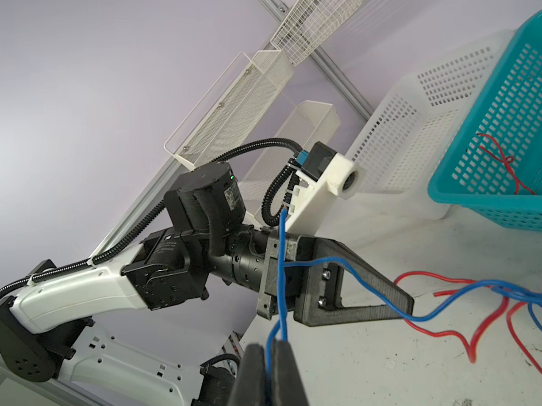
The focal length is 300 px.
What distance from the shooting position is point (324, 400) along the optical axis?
47.2cm

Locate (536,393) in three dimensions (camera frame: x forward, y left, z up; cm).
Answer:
(29.7, -25.1, -16.9)

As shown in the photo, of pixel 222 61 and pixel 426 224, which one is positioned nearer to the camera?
pixel 426 224

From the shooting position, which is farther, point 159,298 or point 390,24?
point 390,24

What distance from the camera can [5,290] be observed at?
38.1 centimetres

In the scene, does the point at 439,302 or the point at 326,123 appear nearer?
the point at 439,302

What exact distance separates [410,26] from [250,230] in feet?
1.971

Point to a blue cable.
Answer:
(535, 296)

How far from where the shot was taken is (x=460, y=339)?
376mm

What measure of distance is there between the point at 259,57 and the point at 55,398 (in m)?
0.869

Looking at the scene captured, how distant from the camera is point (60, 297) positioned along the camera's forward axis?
351mm

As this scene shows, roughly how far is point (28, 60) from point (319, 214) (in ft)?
2.445

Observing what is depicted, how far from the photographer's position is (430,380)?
37.4 cm

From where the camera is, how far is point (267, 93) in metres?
0.677

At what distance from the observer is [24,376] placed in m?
0.406

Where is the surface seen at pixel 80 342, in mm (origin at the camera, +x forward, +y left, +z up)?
(422, 266, -182)

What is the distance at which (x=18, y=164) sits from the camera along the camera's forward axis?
0.638m

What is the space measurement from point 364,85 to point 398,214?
44.3cm
